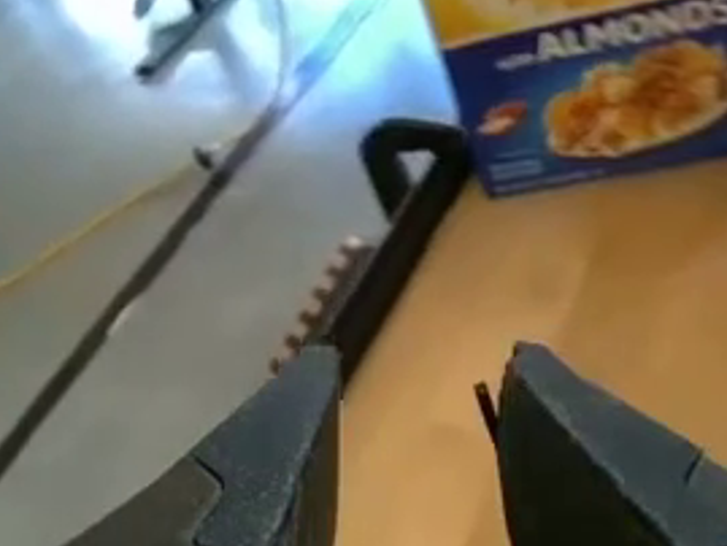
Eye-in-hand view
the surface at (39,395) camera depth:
1.9 metres
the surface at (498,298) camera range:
0.5 metres
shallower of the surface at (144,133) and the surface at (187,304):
the surface at (187,304)
